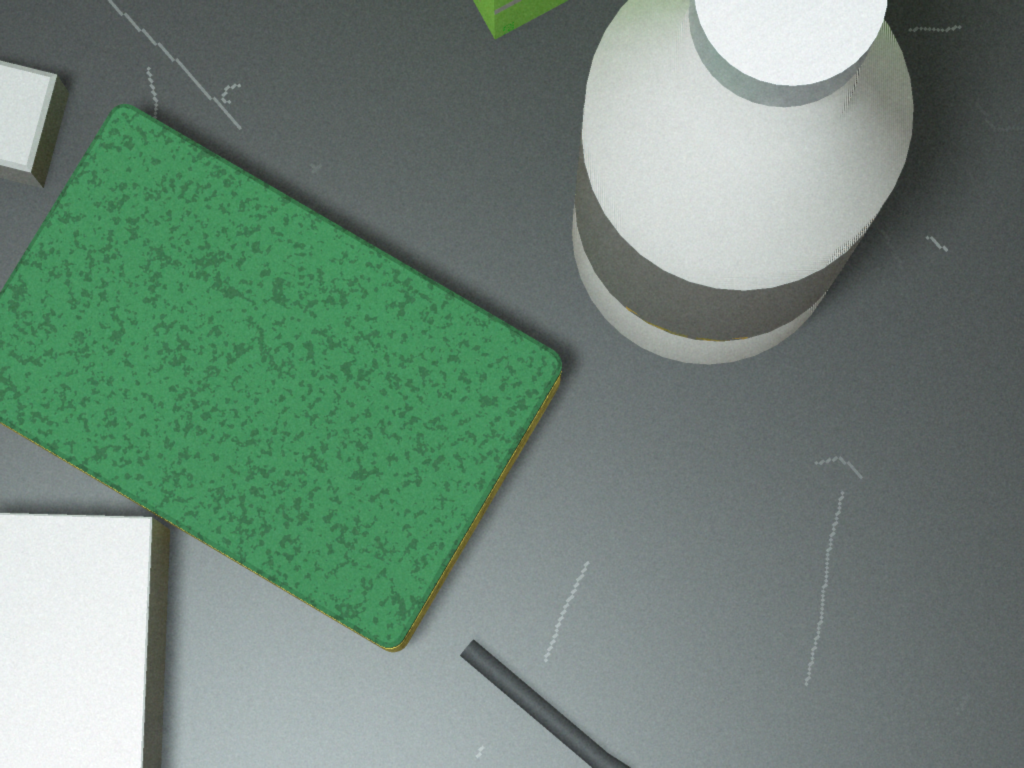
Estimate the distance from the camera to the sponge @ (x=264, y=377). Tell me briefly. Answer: About 28.1 in.
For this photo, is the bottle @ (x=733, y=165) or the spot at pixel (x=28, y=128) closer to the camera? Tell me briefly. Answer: Going with the bottle @ (x=733, y=165).
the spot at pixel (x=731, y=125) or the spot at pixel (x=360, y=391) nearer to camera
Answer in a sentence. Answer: The spot at pixel (x=731, y=125) is nearer the lens.
